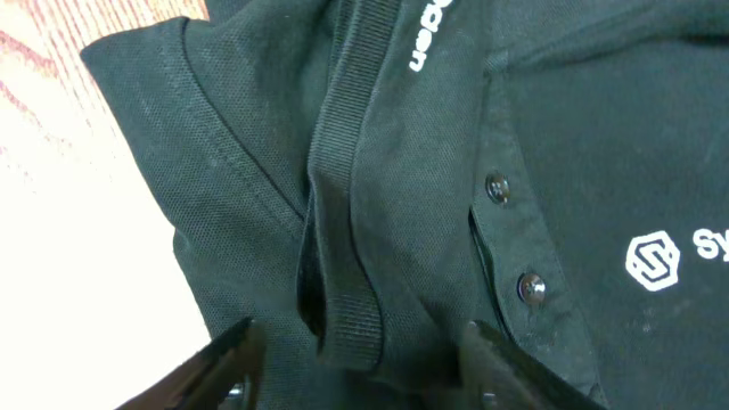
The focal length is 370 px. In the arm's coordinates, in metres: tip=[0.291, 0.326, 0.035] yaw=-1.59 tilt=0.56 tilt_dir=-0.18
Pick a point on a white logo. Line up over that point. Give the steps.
White logo: pixel (650, 261)
Spot straight below the gripper: (357, 331)
Gap right in the picture ≈ 0.118 m
Gap up in the picture ≈ 0.019 m
Picture right, in the arm's axes = (cos(yaw), sin(yaw)) = (cos(-1.59), sin(-1.59)) = (-0.019, -1.000)
Picture up, in the arm's axes = (-sin(yaw), cos(yaw)) = (1.000, -0.019)
Move = gap right * picture right + gap up * picture up = 0.118 * (-0.019, -1.000) + 0.019 * (1.000, -0.019) = (0.017, -0.118) m
Goal = tip + move = (0.291, 0.326) + (0.017, -0.118) = (0.308, 0.208) m
Distance to move = sqrt(0.017^2 + (-0.118)^2) = 0.119 m
Lined up already (within 0.02 m)? 0.119 >= 0.02, so no
